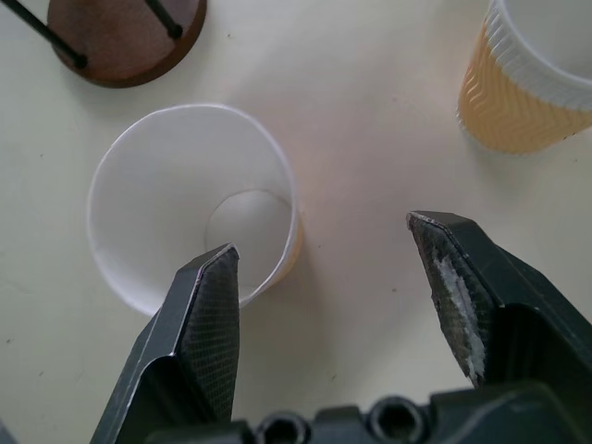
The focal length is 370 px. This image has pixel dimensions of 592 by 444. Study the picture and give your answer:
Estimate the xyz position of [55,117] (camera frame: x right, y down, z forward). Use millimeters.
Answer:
(-158, -70, 242)

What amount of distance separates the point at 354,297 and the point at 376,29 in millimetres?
155

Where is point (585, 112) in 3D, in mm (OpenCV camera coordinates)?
(109, -41, 134)

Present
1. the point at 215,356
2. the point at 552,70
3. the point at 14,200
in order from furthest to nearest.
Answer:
the point at 14,200 → the point at 552,70 → the point at 215,356

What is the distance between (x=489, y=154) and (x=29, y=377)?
0.30 meters

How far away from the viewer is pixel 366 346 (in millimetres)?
189

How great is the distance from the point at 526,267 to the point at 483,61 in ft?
0.40

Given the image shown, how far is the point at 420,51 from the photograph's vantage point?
0.21 meters

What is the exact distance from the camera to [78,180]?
235 millimetres

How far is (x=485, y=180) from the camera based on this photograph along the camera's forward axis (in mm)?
191

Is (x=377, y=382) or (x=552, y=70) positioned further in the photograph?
(x=377, y=382)

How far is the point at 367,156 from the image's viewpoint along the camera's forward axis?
7.99 inches

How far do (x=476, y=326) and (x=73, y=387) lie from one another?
23.9 centimetres

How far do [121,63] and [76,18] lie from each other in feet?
0.16

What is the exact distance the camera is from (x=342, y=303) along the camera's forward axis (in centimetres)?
19.4

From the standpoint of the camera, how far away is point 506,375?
0.209 ft

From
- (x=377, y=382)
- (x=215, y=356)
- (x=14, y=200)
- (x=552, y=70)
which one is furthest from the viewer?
(x=14, y=200)

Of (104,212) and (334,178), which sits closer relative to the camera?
(104,212)

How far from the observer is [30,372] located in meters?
0.22

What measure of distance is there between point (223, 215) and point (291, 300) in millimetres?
62

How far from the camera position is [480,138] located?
0.19 m

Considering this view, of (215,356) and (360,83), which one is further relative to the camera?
(360,83)

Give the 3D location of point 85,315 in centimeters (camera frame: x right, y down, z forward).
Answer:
(-12.7, 5.8, 22.3)
